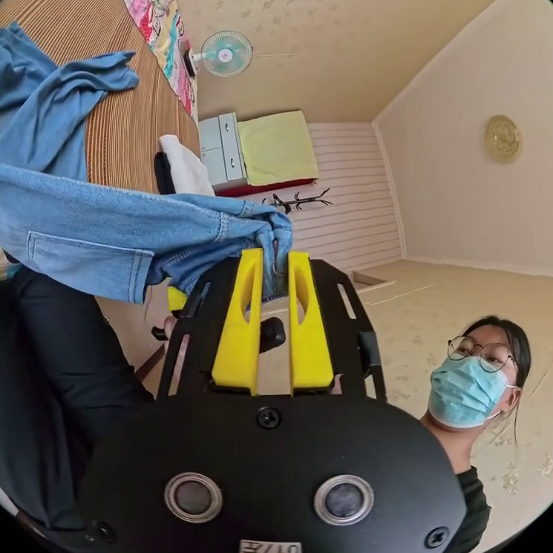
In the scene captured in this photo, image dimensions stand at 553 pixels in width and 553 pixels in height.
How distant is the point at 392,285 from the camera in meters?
1.919

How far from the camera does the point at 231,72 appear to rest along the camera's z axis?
1030mm

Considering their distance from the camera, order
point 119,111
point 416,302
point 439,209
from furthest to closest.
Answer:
point 439,209 > point 416,302 > point 119,111

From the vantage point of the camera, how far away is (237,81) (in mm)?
1450

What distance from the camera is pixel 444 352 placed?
2.623 feet

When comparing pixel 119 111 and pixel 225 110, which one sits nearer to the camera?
pixel 119 111

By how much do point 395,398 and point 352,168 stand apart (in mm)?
2993

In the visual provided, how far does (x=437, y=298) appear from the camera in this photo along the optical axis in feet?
4.474

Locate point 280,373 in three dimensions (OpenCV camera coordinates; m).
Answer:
(0.022, 0.528, 1.072)

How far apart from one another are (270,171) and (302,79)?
3.750 ft

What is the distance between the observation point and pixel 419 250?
263.8 centimetres

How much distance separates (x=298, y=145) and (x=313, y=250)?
141.5cm

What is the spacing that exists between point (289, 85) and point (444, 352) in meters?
2.668

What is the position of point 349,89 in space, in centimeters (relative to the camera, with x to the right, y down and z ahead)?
(86.6, -219.3, 173.9)

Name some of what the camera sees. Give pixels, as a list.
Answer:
- blue jeans (90,233)

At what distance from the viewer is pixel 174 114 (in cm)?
76.5

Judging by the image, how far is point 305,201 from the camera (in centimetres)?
250.5

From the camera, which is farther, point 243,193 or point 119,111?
point 243,193
